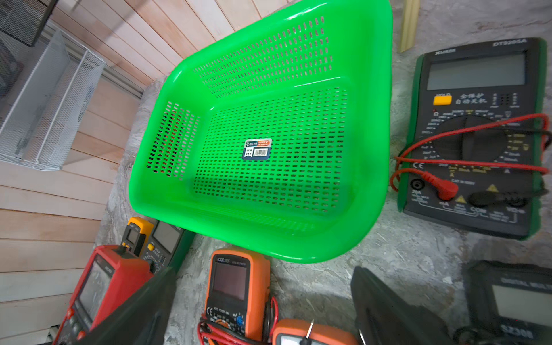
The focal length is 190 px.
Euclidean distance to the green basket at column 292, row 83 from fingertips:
29.2 centimetres
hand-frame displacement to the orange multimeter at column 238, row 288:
3.1 centimetres to the left, then 12.4 centimetres down, then 7.9 centimetres forward
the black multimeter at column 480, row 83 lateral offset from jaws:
19.4 centimetres to the right
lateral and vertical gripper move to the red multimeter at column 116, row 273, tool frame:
14.8 centimetres to the left, then 8.3 centimetres down
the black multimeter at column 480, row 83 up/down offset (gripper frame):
7.5 centimetres up
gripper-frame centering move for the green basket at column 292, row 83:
4.2 centimetres to the right, then 6.5 centimetres up
